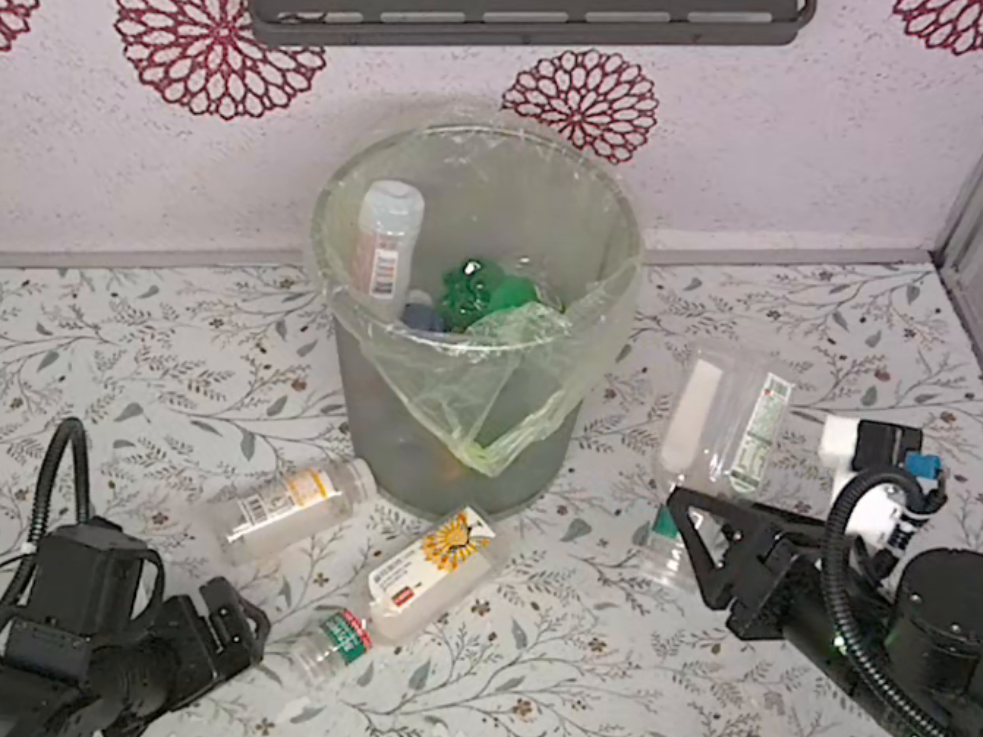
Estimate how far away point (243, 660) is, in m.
0.739
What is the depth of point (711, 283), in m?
1.227
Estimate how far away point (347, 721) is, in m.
0.900
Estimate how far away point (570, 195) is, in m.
0.934
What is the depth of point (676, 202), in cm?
123.5
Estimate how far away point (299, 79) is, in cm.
110.6
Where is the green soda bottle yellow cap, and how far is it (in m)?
(470, 289), 0.889 m
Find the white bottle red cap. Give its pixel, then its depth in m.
(388, 227), 0.917 m
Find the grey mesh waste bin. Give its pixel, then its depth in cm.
(476, 276), 89.7 cm
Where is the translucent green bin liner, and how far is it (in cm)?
(481, 264), 90.0 cm
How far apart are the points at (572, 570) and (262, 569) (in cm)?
28.0
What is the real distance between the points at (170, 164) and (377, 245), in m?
0.361
